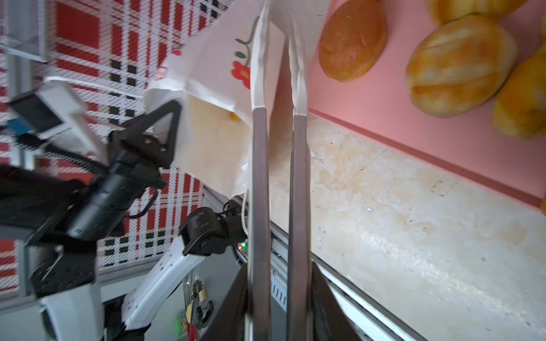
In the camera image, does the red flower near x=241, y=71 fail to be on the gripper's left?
No
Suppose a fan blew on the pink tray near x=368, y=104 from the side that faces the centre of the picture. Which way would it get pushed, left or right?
Right
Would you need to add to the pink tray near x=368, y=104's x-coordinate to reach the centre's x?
No
